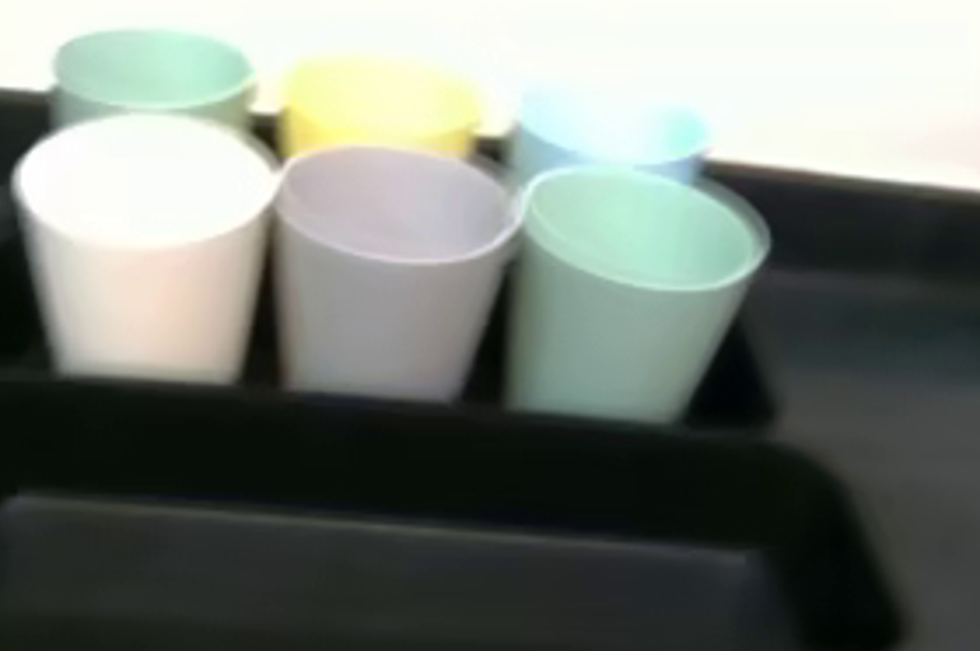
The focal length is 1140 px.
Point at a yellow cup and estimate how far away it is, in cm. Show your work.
Pixel: (358, 99)
Endpoints: (285, 106), (477, 106)
Size in pixels = 477 − 285 = 192 px
True size ≈ 7.2 cm
Distance = focal length × true size ÷ size in pixels = 1140 × 7.2 ÷ 192 = 42.8 cm
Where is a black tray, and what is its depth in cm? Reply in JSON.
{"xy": [264, 554], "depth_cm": 34.4}
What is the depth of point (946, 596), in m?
0.361
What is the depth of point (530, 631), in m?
0.330
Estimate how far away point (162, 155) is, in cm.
36.4
